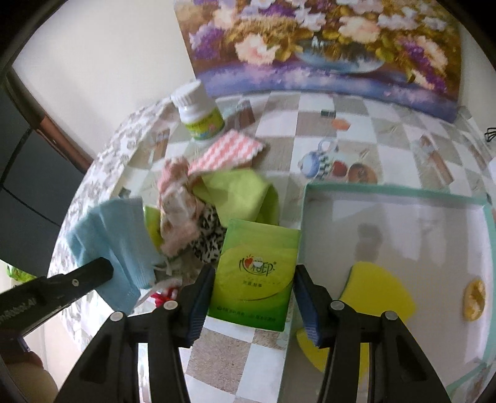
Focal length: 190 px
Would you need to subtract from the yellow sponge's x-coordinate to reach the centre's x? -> yes
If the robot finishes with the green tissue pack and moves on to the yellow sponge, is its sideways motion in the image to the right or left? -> right
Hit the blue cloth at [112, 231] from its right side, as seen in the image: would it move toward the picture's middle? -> no
